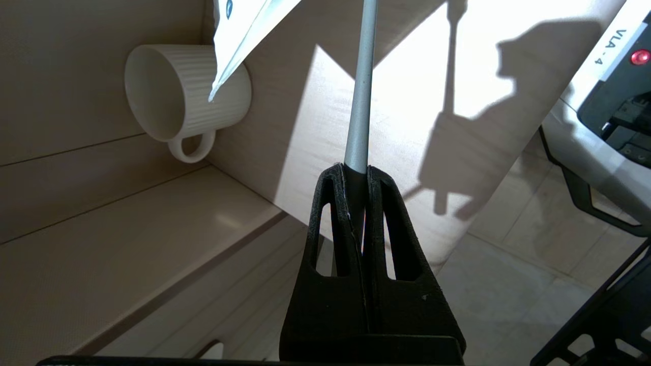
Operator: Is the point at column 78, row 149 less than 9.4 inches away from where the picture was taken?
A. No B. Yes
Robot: A
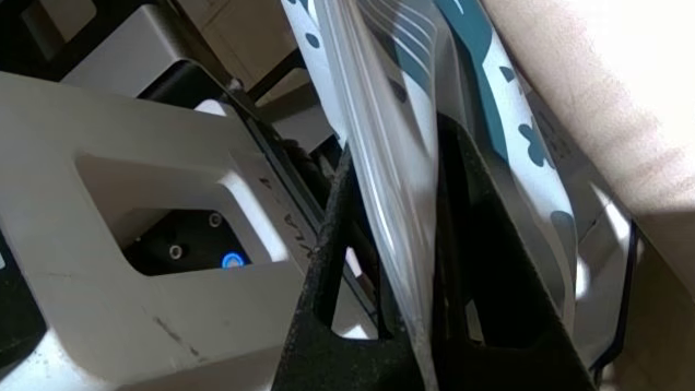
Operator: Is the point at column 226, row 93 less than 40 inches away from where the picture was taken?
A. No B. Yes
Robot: B
